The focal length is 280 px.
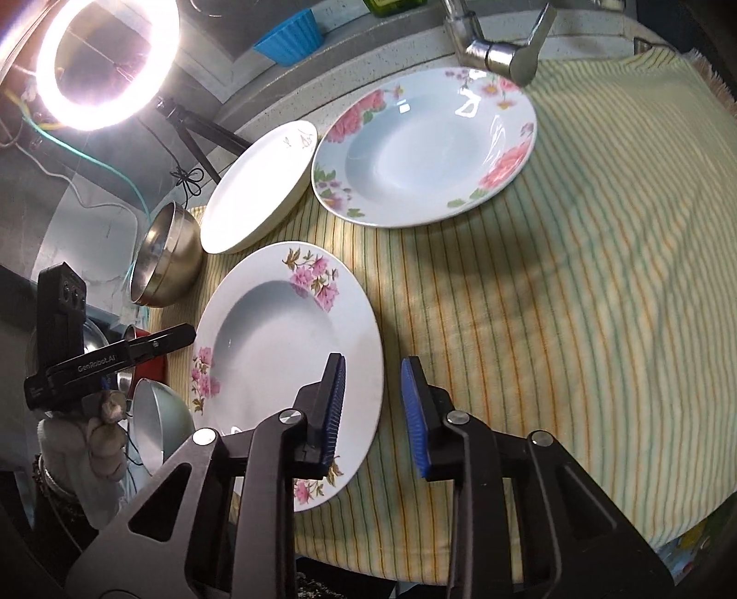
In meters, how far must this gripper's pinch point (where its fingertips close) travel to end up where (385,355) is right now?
0.046

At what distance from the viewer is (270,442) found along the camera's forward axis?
64 millimetres

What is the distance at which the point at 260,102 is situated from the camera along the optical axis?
1.239ft

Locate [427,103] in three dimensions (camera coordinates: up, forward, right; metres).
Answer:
(0.170, 0.212, 0.052)

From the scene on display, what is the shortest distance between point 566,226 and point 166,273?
1.208 feet

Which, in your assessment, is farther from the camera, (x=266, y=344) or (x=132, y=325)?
(x=132, y=325)

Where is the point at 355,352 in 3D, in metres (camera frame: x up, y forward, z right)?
(-0.034, 0.158, -0.008)

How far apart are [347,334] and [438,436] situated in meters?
0.099

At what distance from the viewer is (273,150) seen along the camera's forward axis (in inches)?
12.51

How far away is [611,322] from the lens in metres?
0.115

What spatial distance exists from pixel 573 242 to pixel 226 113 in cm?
55.7

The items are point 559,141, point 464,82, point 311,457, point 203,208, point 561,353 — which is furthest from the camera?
point 203,208

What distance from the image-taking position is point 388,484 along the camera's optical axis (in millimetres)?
144

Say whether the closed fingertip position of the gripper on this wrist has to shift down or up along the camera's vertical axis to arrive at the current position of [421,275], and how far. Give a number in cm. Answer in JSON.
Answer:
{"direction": "up", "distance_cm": 4.7}

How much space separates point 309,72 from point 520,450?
1.615ft

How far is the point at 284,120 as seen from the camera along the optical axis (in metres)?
0.408

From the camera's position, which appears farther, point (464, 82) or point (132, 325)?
point (132, 325)

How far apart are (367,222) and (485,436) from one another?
0.135m

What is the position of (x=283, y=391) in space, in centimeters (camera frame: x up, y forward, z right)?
(-7.5, 19.8, -6.5)

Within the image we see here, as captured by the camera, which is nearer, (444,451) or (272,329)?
(444,451)

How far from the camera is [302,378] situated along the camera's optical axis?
0.192 m

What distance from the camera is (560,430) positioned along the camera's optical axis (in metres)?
0.112

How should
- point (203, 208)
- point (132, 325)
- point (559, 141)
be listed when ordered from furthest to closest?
point (203, 208), point (132, 325), point (559, 141)

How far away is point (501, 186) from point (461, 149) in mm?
78

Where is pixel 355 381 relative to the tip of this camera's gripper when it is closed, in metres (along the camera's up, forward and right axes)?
(-0.013, 0.022, -0.009)

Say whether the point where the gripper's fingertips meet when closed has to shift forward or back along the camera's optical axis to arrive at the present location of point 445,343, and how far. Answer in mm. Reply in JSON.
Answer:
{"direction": "forward", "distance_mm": 31}

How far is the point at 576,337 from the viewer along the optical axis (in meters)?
0.124
